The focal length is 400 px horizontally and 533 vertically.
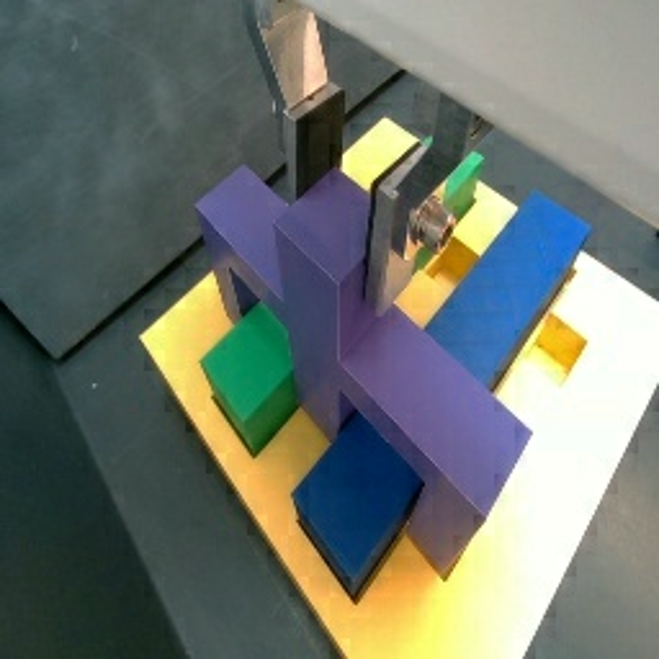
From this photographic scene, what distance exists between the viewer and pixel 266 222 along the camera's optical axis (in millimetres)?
187

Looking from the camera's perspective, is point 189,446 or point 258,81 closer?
point 189,446

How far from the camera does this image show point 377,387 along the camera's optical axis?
0.487 feet

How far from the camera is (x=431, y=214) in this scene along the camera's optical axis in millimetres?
113

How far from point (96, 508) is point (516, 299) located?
25.4 centimetres

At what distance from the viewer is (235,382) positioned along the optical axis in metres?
0.195

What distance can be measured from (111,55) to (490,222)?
298 millimetres

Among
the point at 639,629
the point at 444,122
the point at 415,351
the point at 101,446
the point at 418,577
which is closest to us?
the point at 444,122

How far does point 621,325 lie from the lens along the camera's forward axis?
229 millimetres

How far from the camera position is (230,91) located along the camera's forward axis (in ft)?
1.160

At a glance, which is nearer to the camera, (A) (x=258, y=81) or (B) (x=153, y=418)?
(B) (x=153, y=418)

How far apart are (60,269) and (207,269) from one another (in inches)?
4.23

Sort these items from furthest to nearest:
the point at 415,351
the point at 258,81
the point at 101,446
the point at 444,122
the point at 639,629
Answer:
the point at 258,81, the point at 101,446, the point at 639,629, the point at 415,351, the point at 444,122

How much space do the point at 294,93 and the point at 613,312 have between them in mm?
212

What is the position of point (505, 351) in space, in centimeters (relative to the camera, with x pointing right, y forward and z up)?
(9.0, 19.5, -0.7)

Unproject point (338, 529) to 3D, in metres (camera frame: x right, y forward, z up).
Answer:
(0.007, 0.163, -0.060)

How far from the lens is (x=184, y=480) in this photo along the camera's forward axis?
0.853 feet

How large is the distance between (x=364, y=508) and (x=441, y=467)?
0.044 meters

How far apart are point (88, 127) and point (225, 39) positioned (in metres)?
0.127

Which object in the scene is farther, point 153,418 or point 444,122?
point 153,418

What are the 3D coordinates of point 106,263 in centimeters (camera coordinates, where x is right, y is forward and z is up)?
(-16.9, 31.4, 4.0)

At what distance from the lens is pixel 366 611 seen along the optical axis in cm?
17.5

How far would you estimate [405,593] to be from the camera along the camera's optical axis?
177 millimetres
